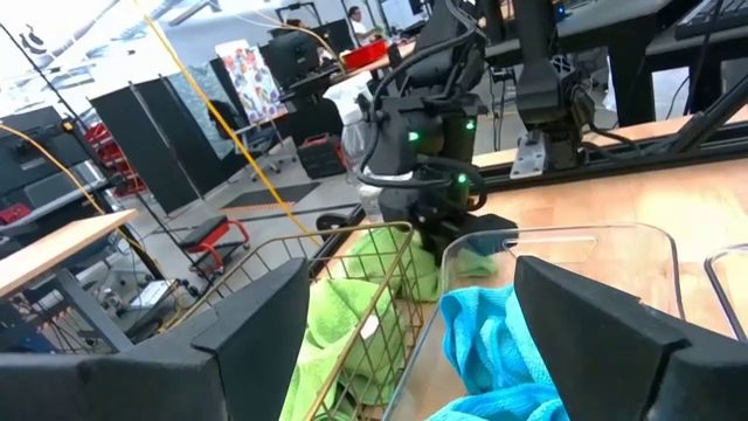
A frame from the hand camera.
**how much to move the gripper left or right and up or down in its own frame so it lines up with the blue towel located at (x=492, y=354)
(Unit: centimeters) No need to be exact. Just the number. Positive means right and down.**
[+7, +13]

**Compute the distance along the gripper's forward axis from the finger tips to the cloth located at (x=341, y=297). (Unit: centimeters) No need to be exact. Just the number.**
26

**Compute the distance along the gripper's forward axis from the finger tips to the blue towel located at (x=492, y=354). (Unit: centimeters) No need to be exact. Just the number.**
13

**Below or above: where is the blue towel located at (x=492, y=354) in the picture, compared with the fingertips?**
below

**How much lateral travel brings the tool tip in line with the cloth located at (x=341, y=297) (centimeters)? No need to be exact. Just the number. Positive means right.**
-5

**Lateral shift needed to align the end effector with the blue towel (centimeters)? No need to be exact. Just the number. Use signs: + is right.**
+7

